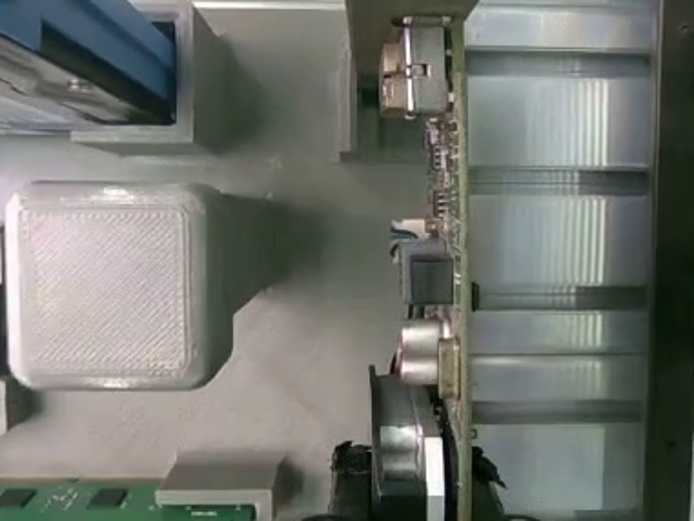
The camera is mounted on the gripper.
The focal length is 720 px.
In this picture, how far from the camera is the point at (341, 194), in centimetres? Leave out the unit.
23.6
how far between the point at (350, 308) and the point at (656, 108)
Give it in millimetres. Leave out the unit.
118
